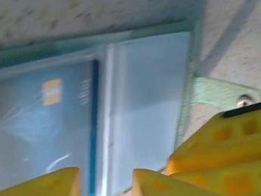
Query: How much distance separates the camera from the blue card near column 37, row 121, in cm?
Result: 12.1 centimeters or so.
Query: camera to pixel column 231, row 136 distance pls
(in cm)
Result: Looks like 13.7 centimeters.
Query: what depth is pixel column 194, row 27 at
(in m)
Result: Around 0.191 meters.
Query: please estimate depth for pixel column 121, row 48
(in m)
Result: Pixel column 121, row 48 sits about 0.143 meters away.
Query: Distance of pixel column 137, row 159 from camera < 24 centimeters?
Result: yep
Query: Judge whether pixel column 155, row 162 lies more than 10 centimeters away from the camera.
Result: yep
